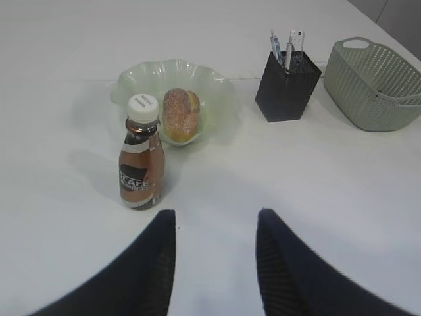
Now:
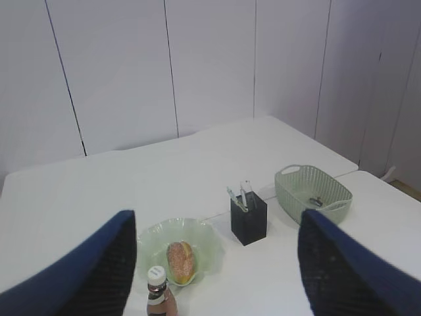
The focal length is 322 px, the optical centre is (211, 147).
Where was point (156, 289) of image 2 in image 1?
[139, 130]
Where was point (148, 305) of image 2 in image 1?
[123, 152]
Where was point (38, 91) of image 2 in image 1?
out of view
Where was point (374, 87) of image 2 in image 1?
out of view
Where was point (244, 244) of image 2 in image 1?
[268, 120]
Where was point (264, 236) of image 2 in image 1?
[298, 117]
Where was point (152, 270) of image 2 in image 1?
[137, 98]
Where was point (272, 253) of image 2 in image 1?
[304, 140]
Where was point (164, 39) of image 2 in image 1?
out of view
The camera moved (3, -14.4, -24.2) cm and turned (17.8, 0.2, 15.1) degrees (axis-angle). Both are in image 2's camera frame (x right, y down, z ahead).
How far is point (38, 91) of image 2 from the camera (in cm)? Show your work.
Same point in image 1: out of view, so can't triangulate
Estimated depth ≈ 117.0 cm
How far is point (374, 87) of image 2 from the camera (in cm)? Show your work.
Same point in image 1: out of view, so can't triangulate
Estimated depth ≈ 188.7 cm
